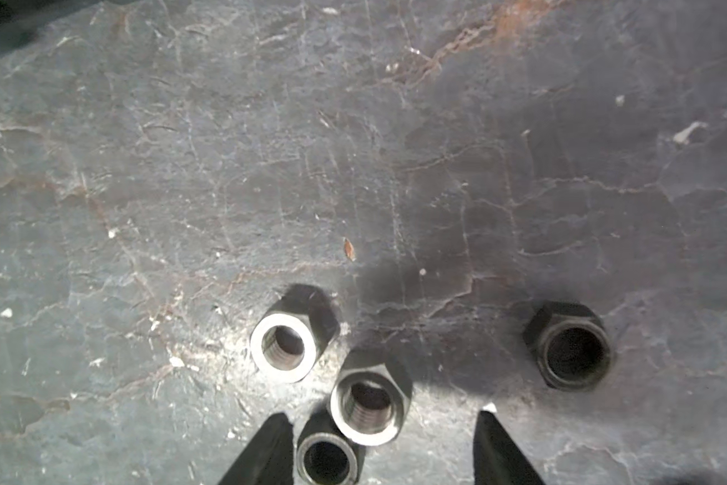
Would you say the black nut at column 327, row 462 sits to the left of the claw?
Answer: Yes.
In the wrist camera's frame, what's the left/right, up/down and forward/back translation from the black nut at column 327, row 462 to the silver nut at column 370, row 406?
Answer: 14 mm to the right; 16 mm up; 2 mm forward.
